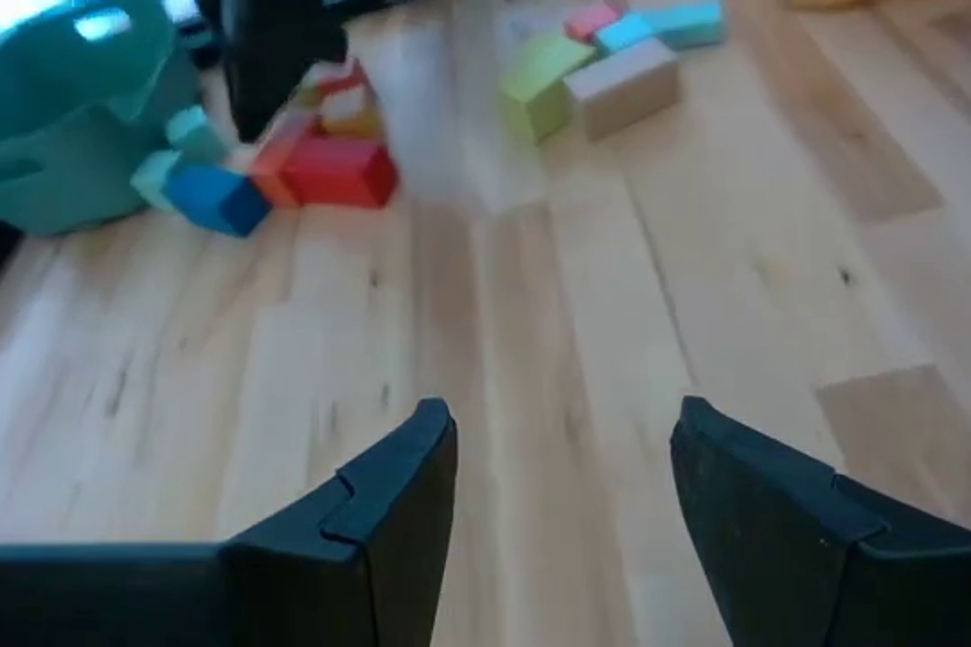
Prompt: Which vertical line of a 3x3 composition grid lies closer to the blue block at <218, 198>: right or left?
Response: left

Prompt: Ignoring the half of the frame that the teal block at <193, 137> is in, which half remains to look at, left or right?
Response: right

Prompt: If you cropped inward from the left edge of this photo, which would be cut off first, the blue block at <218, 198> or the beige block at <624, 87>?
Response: the blue block

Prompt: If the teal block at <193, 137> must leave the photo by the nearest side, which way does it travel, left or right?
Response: left

